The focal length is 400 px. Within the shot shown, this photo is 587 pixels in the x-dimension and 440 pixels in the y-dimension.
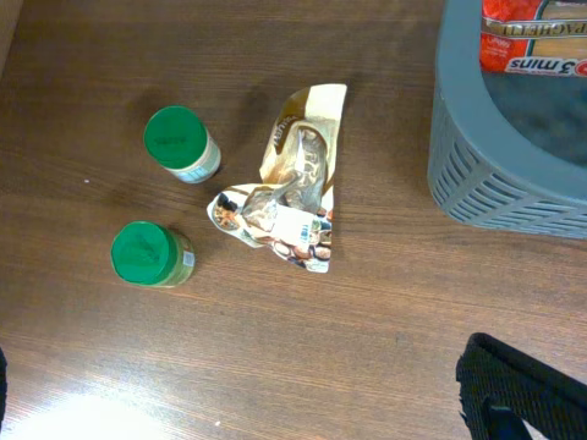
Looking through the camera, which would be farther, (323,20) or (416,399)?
(323,20)

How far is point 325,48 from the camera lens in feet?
1.683

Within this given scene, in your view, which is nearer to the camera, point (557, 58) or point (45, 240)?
point (557, 58)

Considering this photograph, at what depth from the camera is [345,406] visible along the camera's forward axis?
1.393 feet

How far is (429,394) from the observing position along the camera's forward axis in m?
0.418

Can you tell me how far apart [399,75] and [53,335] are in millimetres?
541

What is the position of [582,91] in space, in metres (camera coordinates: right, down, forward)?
(0.302, -0.135, 0.441)

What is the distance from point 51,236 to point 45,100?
0.207 meters

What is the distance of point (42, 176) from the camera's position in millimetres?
526

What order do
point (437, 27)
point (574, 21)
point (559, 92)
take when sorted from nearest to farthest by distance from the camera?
point (574, 21)
point (559, 92)
point (437, 27)

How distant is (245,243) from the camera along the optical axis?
18.61 inches

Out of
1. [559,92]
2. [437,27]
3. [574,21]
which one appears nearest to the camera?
[574,21]

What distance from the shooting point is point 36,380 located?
1.538 feet

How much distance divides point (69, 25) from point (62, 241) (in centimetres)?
33.6

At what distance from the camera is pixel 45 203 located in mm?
516

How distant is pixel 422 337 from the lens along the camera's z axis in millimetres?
430

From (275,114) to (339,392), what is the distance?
0.334m

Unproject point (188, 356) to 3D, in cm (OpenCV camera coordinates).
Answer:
(-12.3, 15.9, 45.4)

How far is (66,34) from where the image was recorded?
1.872 feet

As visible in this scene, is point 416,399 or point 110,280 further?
point 110,280

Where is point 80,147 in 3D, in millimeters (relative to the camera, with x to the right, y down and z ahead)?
(-297, -101, 527)

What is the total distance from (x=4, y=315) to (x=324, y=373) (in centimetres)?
42.2

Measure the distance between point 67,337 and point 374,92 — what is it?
489mm
